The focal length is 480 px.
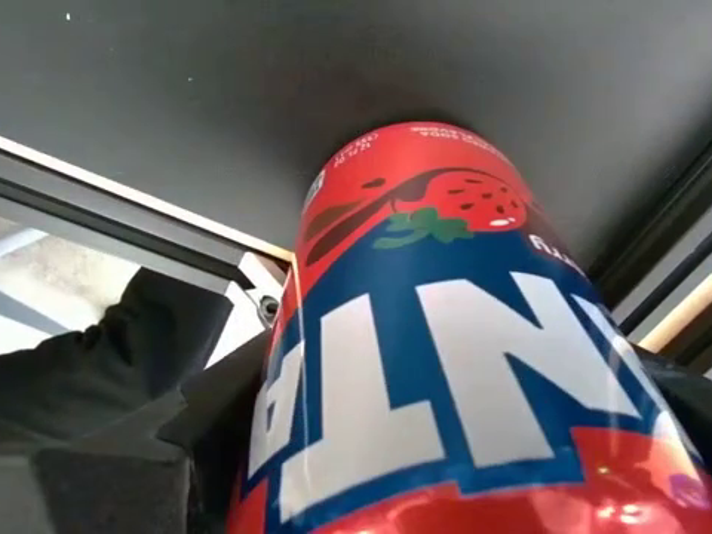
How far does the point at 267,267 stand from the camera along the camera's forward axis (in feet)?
0.530

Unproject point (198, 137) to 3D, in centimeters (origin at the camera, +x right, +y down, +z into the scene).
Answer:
(-4.4, -3.6, 13.7)

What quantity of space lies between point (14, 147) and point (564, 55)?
154 millimetres

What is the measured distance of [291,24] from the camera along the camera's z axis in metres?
0.122

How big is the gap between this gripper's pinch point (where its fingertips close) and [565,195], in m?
0.076

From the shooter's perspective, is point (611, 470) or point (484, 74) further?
point (484, 74)

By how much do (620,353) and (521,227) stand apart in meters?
0.027

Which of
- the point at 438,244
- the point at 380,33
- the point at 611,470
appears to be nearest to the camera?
the point at 611,470

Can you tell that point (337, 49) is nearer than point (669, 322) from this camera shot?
Yes

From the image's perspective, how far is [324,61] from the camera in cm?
12.6

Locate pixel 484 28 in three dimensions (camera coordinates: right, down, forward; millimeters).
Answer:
(33, -61, 122)

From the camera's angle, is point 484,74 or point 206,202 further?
point 206,202

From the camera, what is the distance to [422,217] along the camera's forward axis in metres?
0.084

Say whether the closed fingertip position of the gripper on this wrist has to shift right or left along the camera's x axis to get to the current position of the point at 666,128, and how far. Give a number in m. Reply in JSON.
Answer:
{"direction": "right", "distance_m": 0.075}

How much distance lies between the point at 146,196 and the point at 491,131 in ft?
0.343

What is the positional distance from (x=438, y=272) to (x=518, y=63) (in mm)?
84

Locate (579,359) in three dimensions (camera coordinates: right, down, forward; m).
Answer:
(0.029, 0.012, 0.060)

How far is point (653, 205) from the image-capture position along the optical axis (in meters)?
0.151

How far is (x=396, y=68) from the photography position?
127mm

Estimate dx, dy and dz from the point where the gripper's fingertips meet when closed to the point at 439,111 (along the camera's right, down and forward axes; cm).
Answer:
(0.6, -6.2, 2.5)

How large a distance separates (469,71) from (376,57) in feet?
0.083

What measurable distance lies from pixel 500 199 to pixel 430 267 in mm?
26

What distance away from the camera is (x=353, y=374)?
0.207 feet

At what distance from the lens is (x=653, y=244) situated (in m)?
0.155

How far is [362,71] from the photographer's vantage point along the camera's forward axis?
128mm

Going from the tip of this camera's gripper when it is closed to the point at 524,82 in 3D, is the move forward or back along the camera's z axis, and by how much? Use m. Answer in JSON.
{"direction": "forward", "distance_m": 0.021}

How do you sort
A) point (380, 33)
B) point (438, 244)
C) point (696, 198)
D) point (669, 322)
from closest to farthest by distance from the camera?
point (438, 244)
point (380, 33)
point (696, 198)
point (669, 322)
